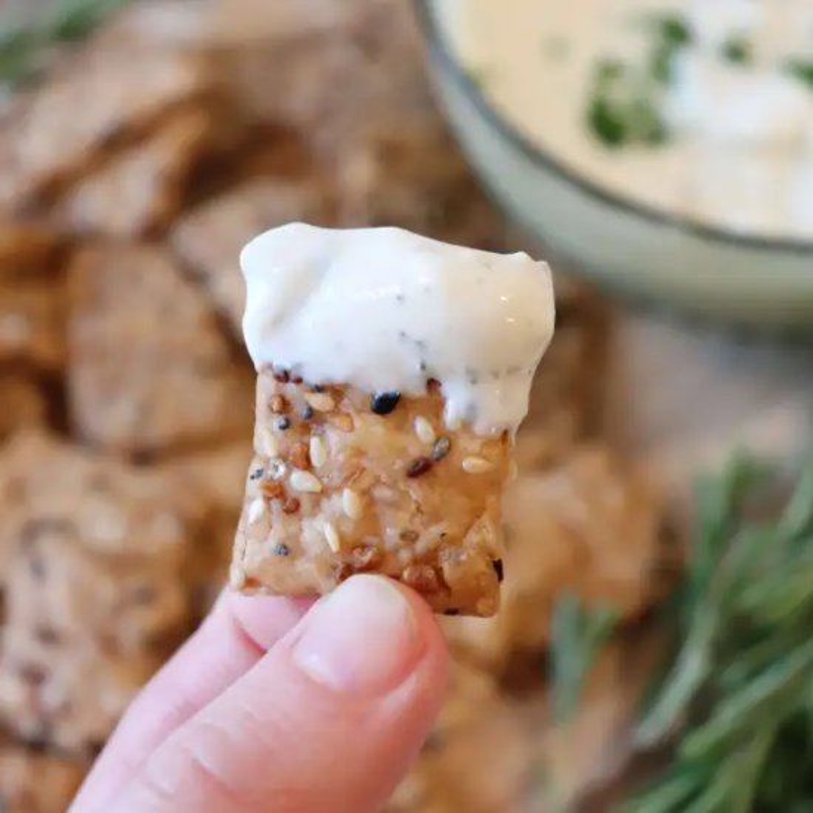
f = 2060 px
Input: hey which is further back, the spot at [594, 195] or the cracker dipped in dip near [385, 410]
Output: the spot at [594, 195]
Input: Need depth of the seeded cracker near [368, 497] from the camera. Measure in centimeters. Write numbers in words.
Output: twenty-one centimetres
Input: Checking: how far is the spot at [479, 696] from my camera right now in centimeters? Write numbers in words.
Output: thirty centimetres
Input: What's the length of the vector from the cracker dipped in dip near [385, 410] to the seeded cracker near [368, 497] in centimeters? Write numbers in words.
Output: one centimetre
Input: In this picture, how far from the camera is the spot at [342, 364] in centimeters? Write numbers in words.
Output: twenty centimetres
